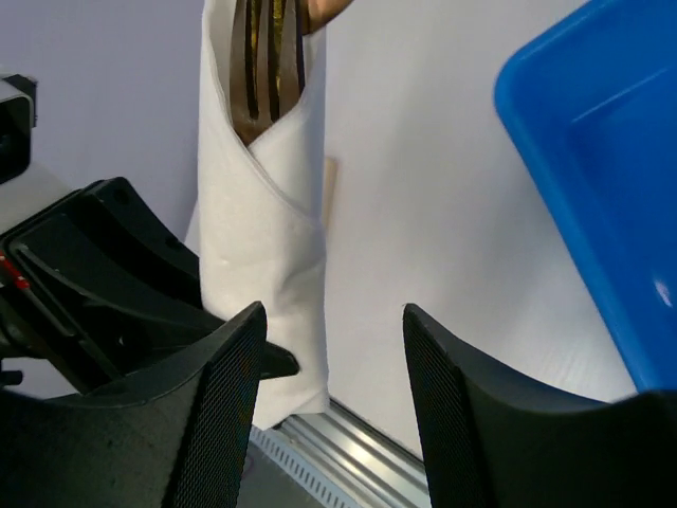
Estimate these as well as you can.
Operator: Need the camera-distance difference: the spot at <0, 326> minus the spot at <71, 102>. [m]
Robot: -0.453 m
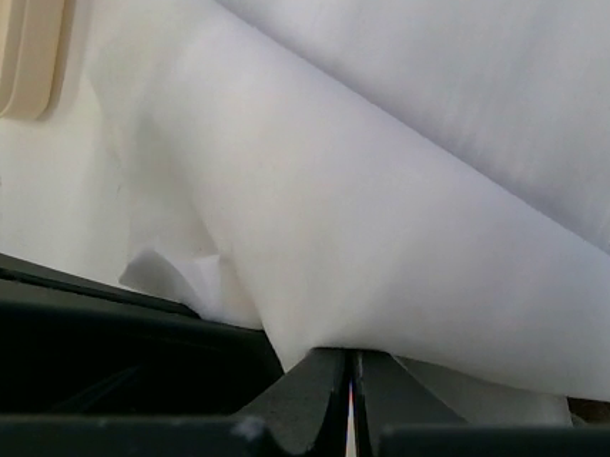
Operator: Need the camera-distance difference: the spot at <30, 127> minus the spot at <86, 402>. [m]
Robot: 0.119 m
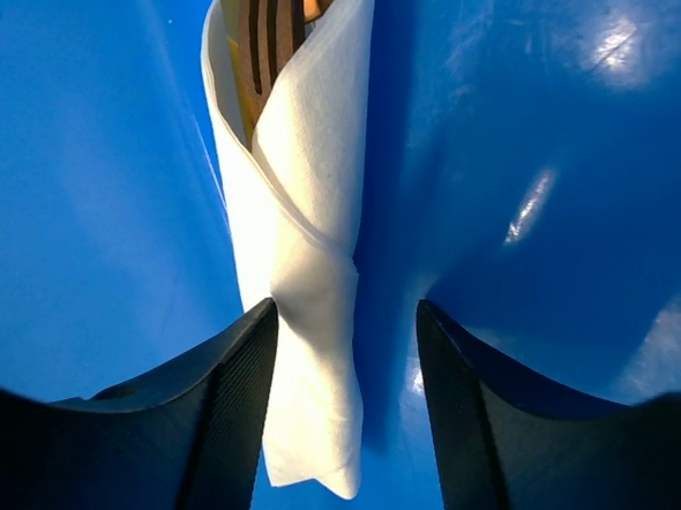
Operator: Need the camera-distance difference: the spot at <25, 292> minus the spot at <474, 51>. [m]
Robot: 0.038 m
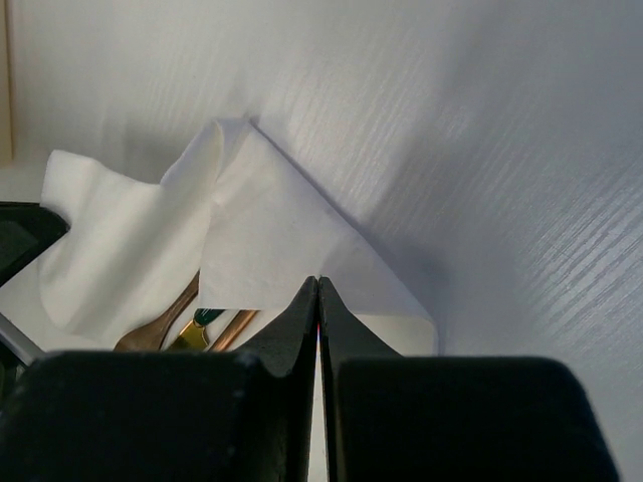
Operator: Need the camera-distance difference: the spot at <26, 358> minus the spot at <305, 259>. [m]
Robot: 0.134 m
